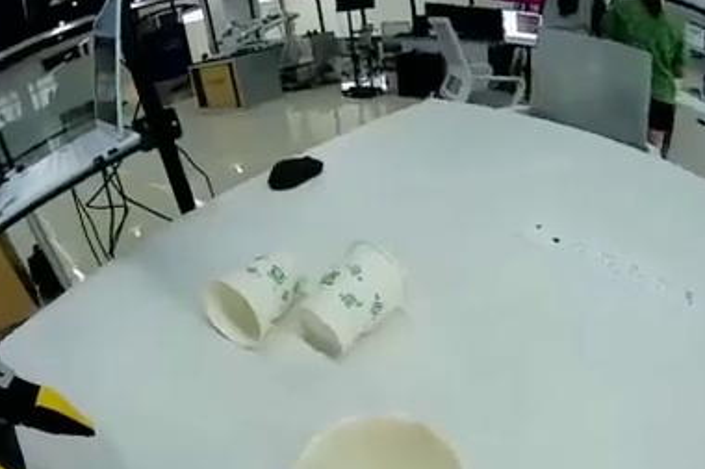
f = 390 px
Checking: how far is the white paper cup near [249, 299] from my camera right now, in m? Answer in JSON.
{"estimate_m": 0.327}
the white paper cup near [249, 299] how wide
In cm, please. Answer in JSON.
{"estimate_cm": 5.6}
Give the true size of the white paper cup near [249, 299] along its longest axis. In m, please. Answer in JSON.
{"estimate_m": 0.101}
